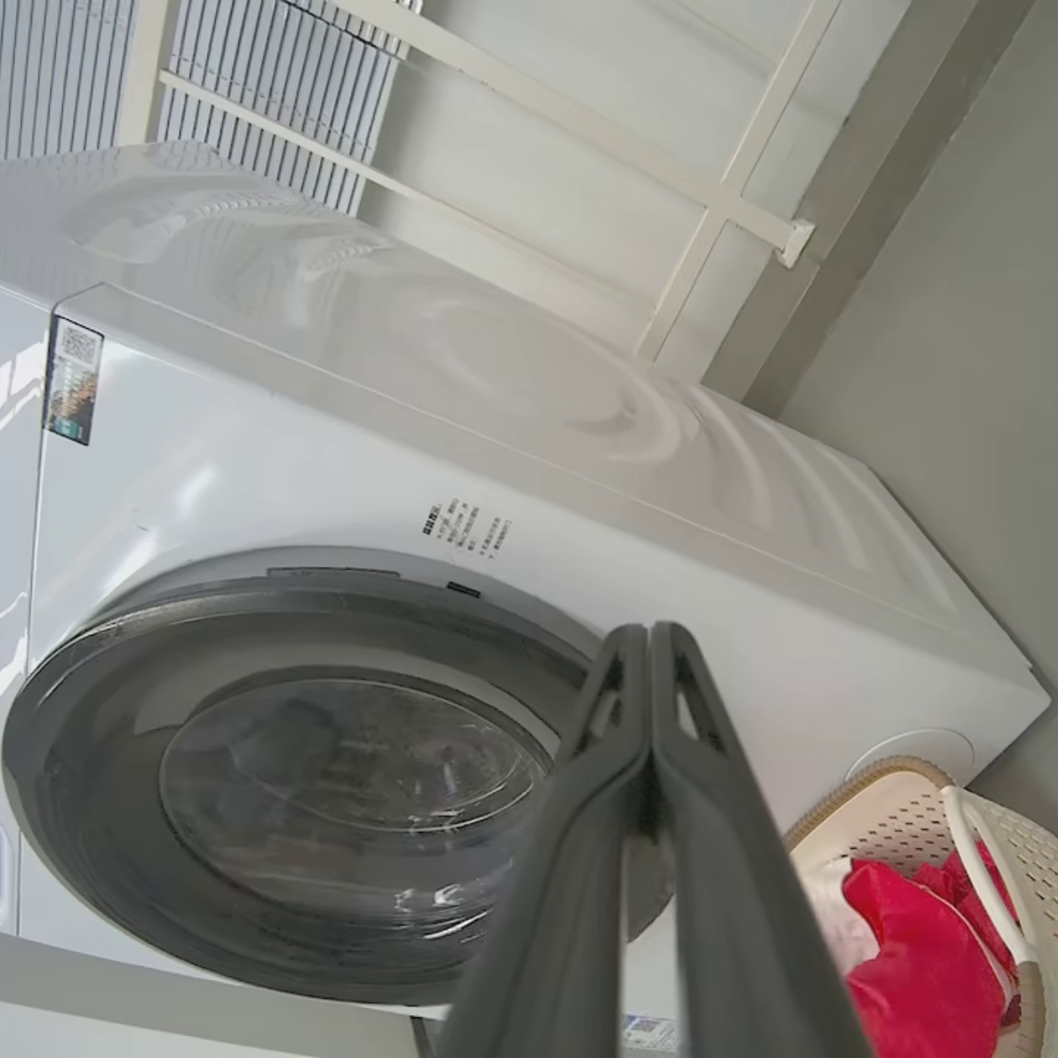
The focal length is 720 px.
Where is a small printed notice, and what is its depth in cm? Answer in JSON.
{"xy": [460, 523], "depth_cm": 42.2}
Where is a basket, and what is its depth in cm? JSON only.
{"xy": [892, 820], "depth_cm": 54.4}
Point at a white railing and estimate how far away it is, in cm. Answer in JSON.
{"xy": [722, 200], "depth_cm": 107.2}
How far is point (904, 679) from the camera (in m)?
0.50
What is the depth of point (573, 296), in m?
1.22
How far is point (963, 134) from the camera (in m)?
0.94
